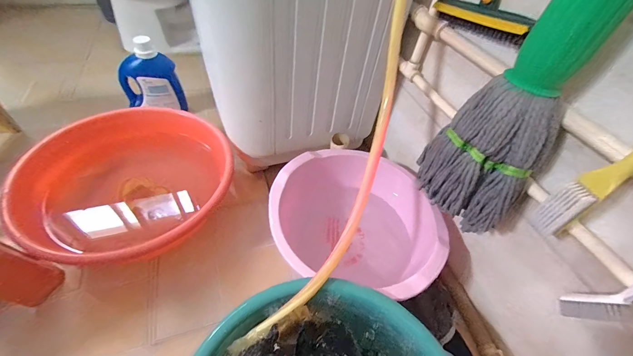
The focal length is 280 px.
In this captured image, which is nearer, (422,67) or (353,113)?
(422,67)

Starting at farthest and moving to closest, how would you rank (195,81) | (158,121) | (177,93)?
(195,81) > (177,93) > (158,121)

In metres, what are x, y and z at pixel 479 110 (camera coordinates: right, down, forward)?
(0.244, -0.101, 0.418)

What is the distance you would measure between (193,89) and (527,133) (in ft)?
4.723

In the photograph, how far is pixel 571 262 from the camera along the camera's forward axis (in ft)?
1.453

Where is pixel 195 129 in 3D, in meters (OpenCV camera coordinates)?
(-0.362, -0.145, 0.836)

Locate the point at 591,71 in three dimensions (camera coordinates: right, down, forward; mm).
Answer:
(364, -140, 369)

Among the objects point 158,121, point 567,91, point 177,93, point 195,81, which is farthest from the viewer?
point 195,81

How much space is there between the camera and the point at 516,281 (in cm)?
56.3

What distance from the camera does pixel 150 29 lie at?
1.214 metres

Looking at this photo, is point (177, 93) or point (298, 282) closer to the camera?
point (298, 282)

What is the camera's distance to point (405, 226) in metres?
0.690

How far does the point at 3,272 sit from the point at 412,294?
2.571 feet

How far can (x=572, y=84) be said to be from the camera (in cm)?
38.5

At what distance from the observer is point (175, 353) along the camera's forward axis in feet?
1.944

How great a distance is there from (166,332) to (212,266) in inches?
6.24

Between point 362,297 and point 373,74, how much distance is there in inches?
20.24

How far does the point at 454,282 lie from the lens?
0.686 m

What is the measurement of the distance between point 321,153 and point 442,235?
0.343 metres

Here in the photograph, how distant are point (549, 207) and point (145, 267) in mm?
763

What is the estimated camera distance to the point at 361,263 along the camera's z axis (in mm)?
713

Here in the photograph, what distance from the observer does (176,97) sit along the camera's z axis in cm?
98.3

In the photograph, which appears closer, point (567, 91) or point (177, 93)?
point (567, 91)
